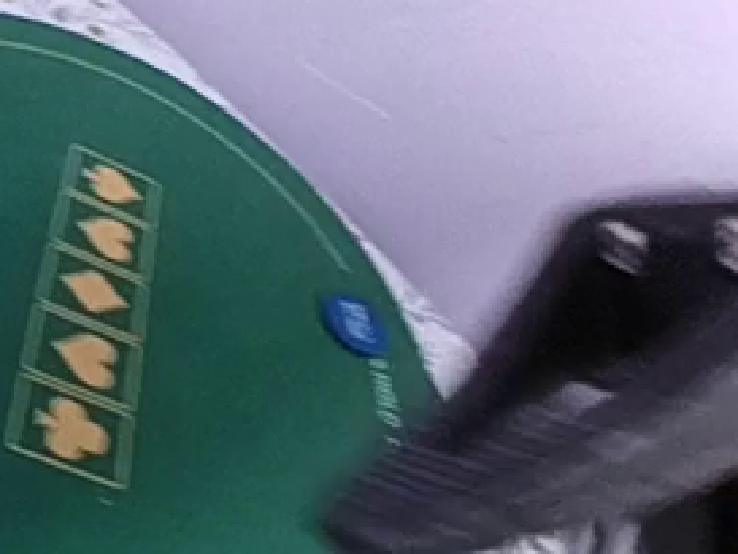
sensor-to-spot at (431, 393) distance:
60 cm
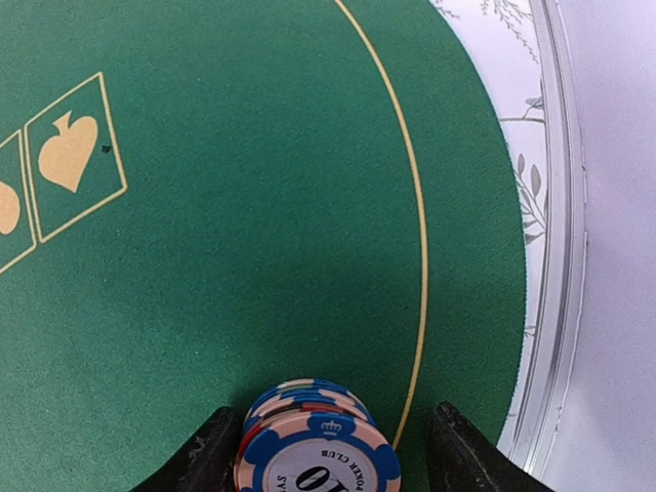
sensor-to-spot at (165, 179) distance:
10 cm
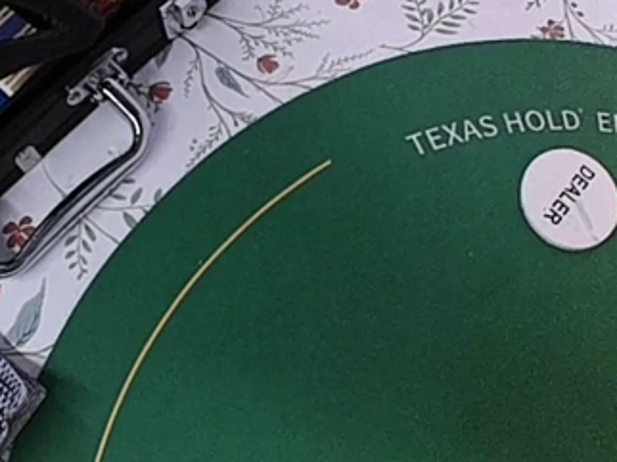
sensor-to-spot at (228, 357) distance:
25 cm
